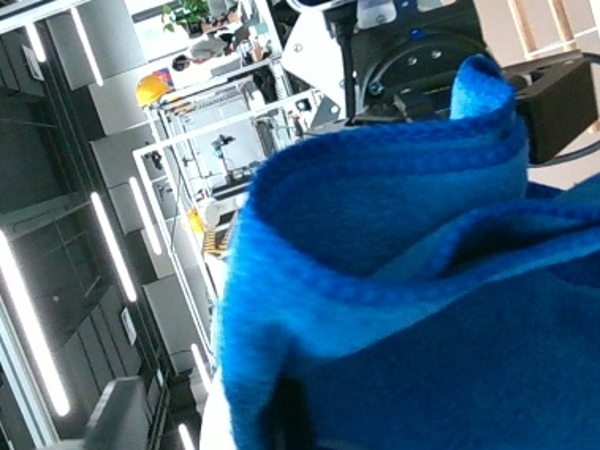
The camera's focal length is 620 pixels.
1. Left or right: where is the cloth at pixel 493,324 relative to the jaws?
Right
